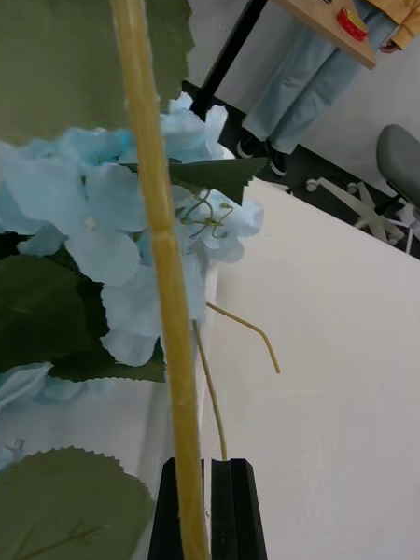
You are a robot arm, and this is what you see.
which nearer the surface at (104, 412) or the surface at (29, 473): The surface at (29, 473)
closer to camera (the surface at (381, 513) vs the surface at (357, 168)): The surface at (381, 513)
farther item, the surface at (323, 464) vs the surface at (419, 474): The surface at (419, 474)
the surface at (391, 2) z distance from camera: 138.9cm
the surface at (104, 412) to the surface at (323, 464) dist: 22.8cm
